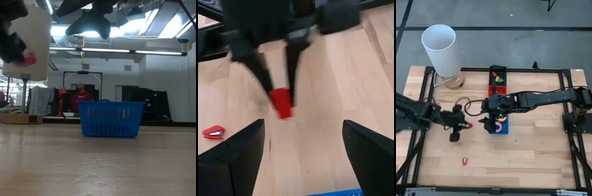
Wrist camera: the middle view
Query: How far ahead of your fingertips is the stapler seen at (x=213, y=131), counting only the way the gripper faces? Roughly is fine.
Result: 20 cm from the fingertips.
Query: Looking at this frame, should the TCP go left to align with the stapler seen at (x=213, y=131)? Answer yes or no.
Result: yes
